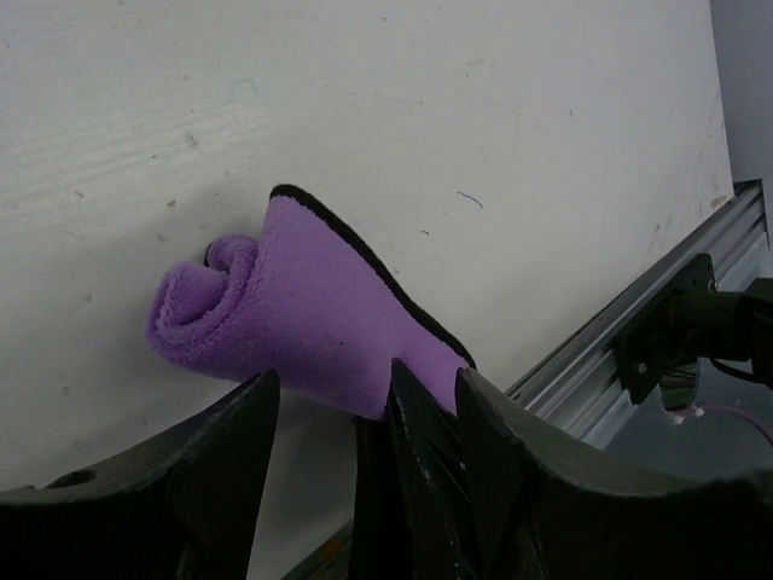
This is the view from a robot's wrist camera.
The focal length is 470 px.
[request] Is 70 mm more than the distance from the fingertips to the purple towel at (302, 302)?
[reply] Yes
